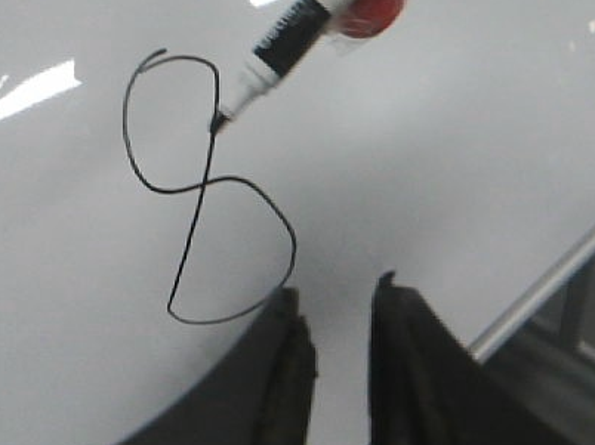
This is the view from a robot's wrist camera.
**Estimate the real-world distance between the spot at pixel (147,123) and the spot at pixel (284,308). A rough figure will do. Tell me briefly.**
Best guess: 30 cm.

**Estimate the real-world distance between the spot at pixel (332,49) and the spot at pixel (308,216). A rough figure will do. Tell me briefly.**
Best guess: 11 cm.

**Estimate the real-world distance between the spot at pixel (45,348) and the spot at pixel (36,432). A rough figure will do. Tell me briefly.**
Best guess: 4 cm.

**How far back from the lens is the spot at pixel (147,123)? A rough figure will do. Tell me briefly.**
Roughly 39 cm.

